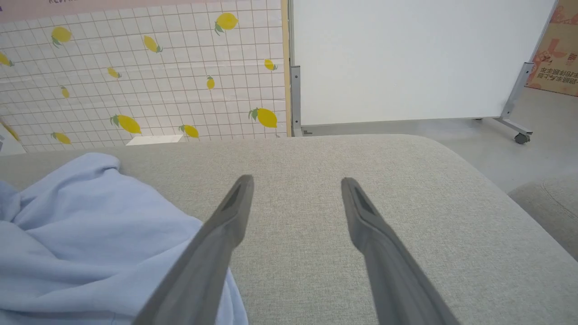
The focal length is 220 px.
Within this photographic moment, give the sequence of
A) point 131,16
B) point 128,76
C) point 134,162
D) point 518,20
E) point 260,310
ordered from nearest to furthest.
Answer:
point 260,310 → point 134,162 → point 131,16 → point 128,76 → point 518,20

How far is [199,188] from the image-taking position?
1.045 ft

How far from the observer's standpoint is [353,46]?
97.1cm

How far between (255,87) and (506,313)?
875 millimetres

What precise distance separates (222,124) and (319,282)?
85.9cm

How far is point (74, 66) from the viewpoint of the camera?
78.7 cm

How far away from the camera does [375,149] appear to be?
417 mm

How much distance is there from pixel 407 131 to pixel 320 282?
3.973 feet

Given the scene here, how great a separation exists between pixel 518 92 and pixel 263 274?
5.159ft

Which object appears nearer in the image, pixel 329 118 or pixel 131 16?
pixel 131 16

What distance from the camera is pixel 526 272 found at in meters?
0.22

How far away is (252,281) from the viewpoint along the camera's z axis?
0.21 metres

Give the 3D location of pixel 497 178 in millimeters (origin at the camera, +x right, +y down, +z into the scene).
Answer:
(845, 69, 878)

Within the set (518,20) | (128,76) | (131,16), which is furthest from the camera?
(518,20)

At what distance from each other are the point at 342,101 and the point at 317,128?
0.19m

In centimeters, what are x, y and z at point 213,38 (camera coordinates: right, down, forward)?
(-26.8, -43.3, 77.1)

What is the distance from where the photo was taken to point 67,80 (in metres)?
0.81

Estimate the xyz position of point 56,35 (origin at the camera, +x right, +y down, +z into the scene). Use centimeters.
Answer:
(-82.0, -44.5, 72.6)

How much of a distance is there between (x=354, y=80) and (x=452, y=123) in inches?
27.74

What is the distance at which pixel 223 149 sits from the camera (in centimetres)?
42.5

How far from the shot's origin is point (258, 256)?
0.23 metres

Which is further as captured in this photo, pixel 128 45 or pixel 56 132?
pixel 56 132

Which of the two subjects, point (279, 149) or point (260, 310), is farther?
point (279, 149)
